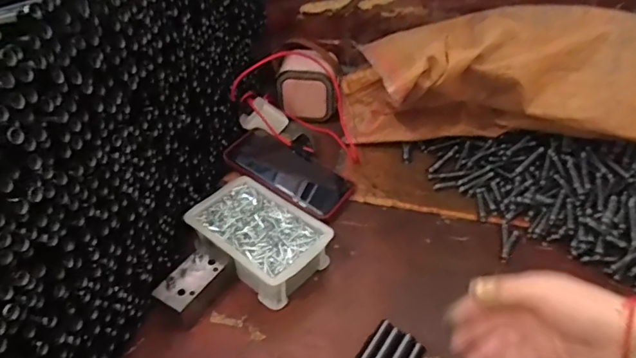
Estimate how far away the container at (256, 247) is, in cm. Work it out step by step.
Edges: (223, 186), (309, 277)
True span: about 14.1 cm
Span in pixels = sqrt((309 - 223)^2 + (277 - 186)^2) = 125 px
Focal length: about 490 px
Distance = focal length * true span / span in pixels = 490 * 14.1 / 125 = 55.3 cm
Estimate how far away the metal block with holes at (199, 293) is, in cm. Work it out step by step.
Edges: (226, 256), (174, 311)
True span: about 7.8 cm
Span in pixels = sqrt((226 - 174)^2 + (311 - 256)^2) = 76 px
Distance = focal length * true span / span in pixels = 490 * 7.8 / 76 = 50.3 cm
